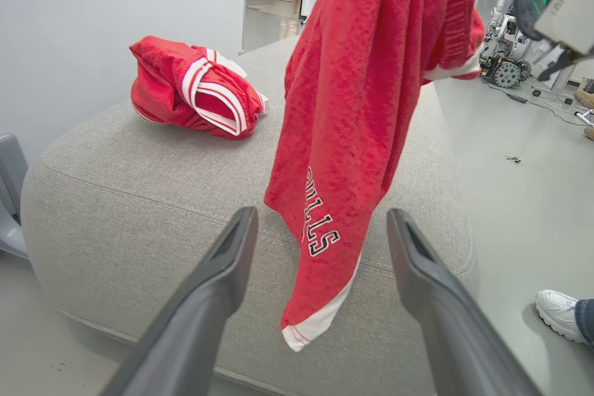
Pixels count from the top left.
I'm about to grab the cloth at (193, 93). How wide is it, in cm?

9.1cm

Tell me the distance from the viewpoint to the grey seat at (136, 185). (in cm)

34.3cm

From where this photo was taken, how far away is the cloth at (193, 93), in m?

0.334m

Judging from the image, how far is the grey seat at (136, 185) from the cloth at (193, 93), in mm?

117mm

